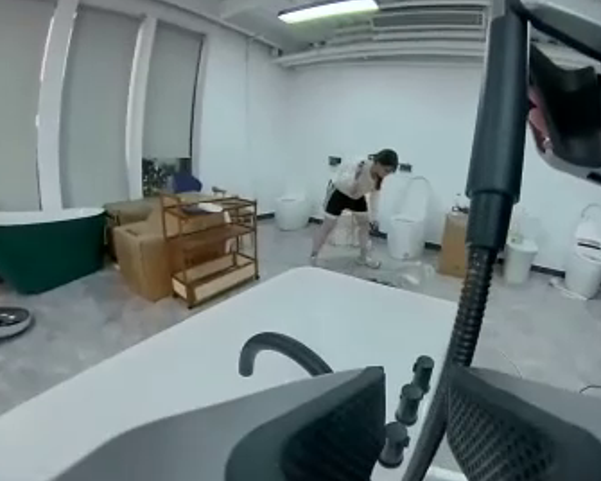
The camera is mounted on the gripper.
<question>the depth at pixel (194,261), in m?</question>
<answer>That's 2.426 m.</answer>
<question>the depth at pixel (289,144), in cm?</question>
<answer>It's 462.2 cm away.</answer>
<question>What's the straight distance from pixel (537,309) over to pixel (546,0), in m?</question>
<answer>Somewhere around 2.654 m.</answer>
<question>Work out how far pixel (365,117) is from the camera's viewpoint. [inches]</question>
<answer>Close to 144.3 in.</answer>
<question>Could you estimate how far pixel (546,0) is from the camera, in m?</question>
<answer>0.079 m.</answer>
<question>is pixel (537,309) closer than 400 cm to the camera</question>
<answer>yes</answer>
